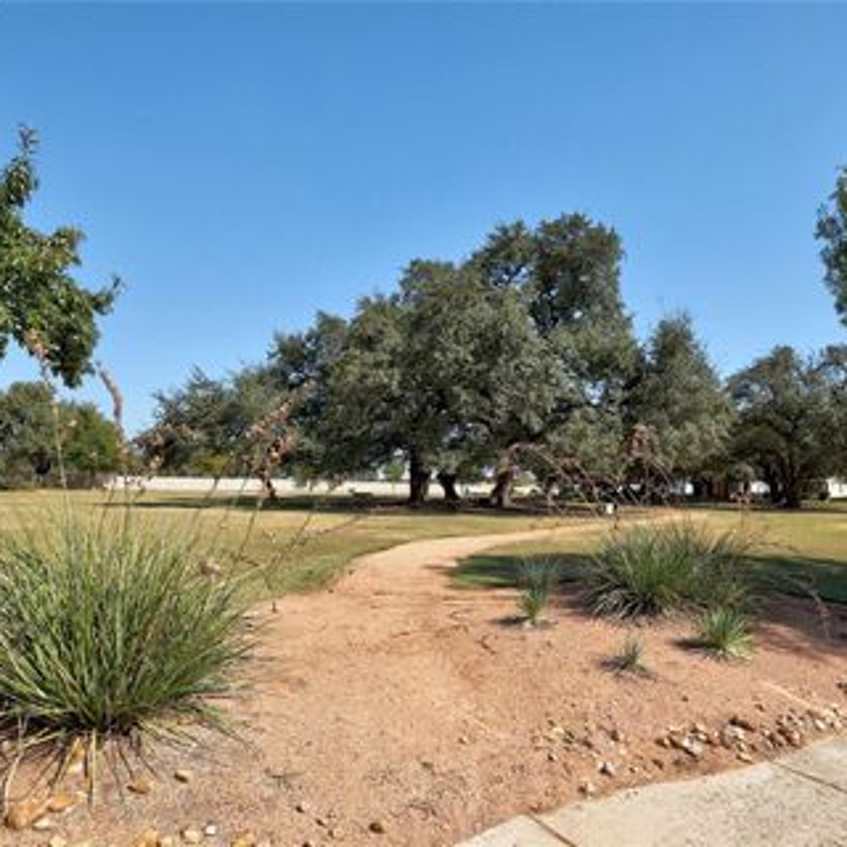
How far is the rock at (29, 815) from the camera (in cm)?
271.5
